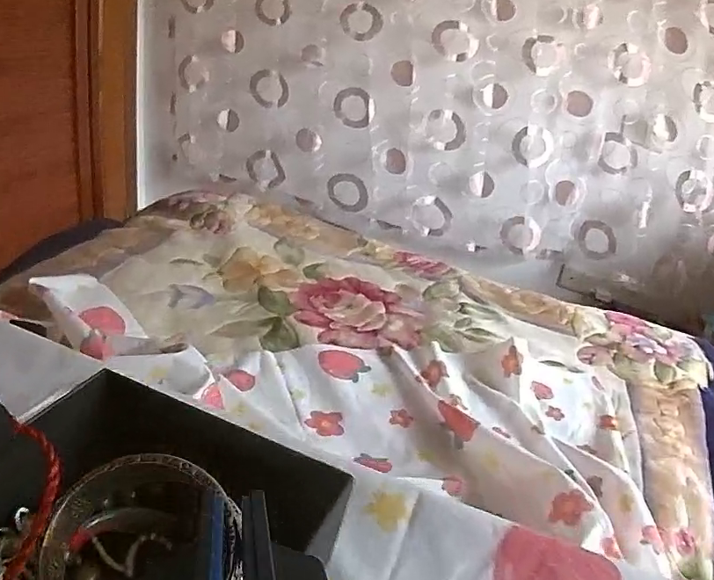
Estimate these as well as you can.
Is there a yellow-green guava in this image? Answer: No.
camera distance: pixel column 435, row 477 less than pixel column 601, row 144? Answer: Yes.
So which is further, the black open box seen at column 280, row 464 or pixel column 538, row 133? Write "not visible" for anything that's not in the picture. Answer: pixel column 538, row 133
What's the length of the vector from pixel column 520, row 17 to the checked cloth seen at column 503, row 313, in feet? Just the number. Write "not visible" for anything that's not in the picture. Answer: not visible
